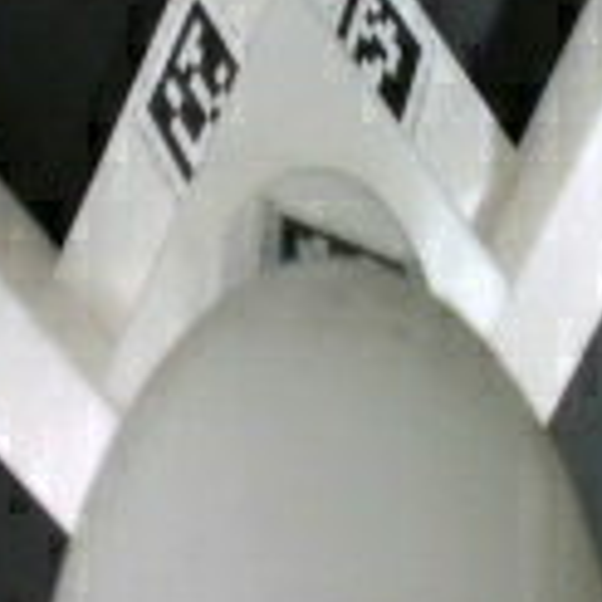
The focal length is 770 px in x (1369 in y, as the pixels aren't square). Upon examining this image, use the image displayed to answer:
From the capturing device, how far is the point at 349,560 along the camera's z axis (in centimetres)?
6.3

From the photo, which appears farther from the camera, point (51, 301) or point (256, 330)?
point (51, 301)

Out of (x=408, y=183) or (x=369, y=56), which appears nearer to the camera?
(x=408, y=183)

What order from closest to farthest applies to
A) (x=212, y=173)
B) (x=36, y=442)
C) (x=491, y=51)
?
(x=212, y=173)
(x=36, y=442)
(x=491, y=51)

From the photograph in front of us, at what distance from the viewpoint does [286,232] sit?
11.6 centimetres

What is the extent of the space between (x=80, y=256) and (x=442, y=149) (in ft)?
0.302

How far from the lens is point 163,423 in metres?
0.070

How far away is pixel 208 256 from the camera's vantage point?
14.1cm

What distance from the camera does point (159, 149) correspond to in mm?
186

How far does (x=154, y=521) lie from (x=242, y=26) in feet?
0.395

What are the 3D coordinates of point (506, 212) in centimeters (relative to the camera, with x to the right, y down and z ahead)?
(5.3, -1.3, 19.8)

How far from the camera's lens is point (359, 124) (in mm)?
140

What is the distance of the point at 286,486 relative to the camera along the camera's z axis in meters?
0.064

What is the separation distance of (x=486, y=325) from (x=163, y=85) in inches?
3.34

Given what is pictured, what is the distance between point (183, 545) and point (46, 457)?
125 millimetres

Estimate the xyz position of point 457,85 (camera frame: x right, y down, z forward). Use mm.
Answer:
(39, -31, 193)

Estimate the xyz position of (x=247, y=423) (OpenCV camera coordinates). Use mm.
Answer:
(-5, 6, 67)

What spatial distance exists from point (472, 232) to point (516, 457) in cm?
7.9

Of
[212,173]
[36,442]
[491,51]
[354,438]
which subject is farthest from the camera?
[491,51]

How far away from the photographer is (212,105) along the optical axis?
0.180 m

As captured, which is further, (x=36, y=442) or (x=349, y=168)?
(x=36, y=442)

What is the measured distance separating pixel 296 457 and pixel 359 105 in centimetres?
8.0

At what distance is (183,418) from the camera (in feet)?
0.227
